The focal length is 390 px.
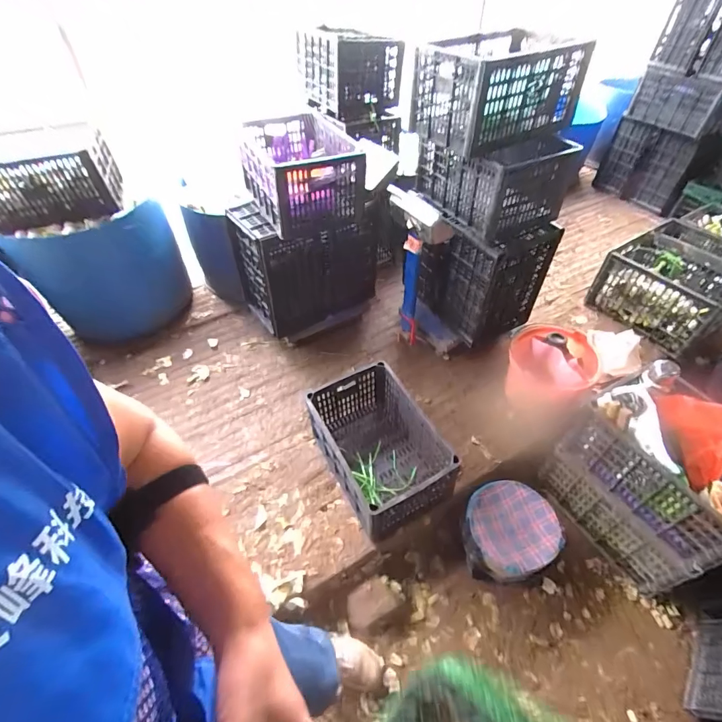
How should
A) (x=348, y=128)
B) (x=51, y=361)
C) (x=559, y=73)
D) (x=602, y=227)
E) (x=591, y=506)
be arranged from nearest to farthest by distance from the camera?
1. (x=51, y=361)
2. (x=559, y=73)
3. (x=591, y=506)
4. (x=348, y=128)
5. (x=602, y=227)

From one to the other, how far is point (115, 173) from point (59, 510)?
5.897 feet

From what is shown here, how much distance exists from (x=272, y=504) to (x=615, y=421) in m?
1.003

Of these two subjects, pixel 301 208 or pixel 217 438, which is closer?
pixel 301 208

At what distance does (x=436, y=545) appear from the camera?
1.231 meters

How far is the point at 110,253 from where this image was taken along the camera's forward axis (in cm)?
154.1

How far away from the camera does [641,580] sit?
1123 millimetres

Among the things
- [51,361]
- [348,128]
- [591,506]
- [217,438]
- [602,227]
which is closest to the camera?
[51,361]

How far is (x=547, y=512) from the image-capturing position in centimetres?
116.5

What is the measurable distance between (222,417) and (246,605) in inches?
48.43

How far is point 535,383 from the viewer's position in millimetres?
1348

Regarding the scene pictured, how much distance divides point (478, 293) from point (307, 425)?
30.15 inches

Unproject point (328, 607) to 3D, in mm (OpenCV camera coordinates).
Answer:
(-88, 680, 1086)

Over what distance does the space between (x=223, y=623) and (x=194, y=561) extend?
0.166 feet

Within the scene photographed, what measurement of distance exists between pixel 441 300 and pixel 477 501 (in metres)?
0.803

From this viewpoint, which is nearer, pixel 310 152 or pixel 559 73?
pixel 559 73

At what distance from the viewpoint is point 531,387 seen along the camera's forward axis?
53.33 inches

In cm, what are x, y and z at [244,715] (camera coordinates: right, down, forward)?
(-7.7, 23.5, 26.1)

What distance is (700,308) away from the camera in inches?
61.55

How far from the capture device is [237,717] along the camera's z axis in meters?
0.260

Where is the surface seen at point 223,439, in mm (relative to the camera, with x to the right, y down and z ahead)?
(-487, 278, 1401)

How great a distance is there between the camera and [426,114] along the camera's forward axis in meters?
1.197

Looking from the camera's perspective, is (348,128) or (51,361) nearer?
(51,361)
